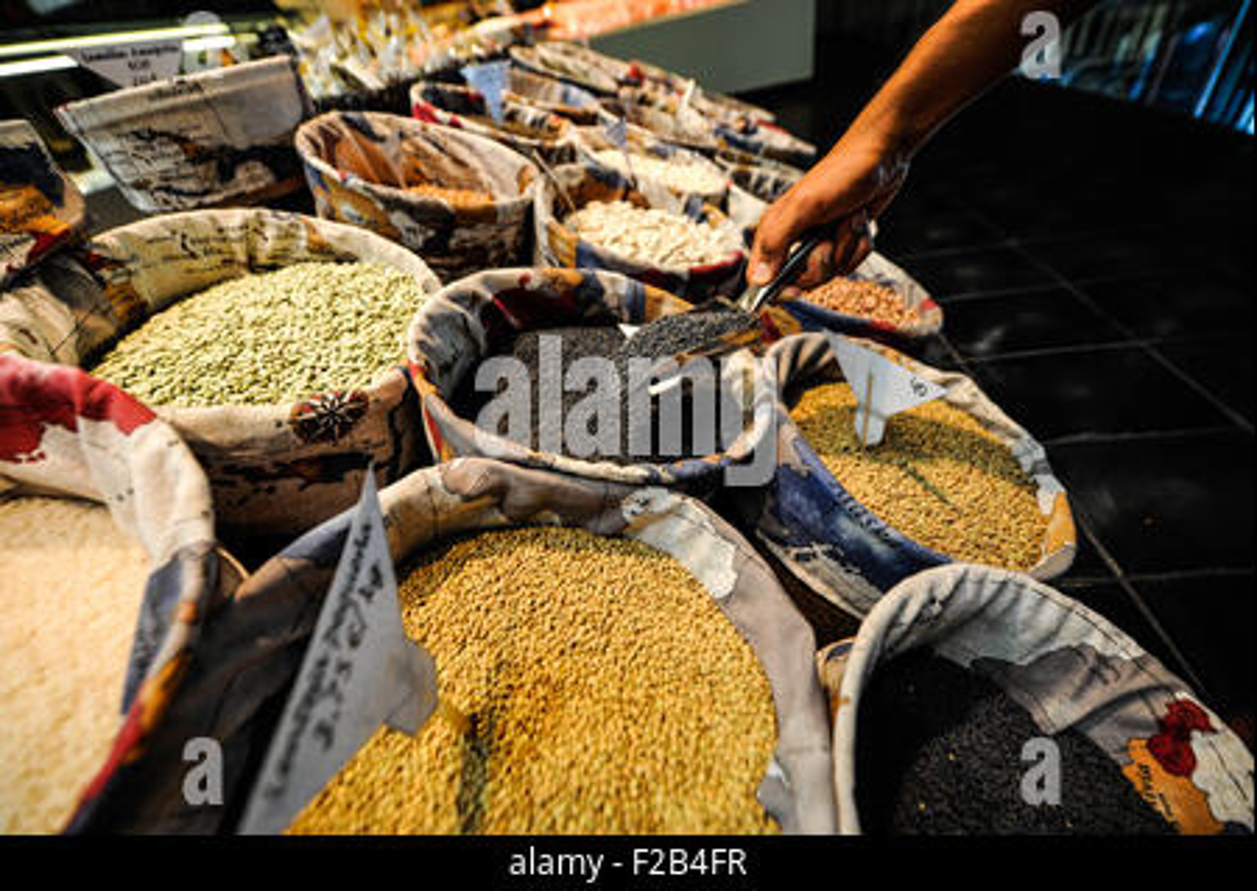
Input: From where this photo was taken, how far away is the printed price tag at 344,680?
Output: 12.4 in or so.
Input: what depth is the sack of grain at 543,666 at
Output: Depth: 19.6 in.
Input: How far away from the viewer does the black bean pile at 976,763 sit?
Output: Depth: 18.4 in.
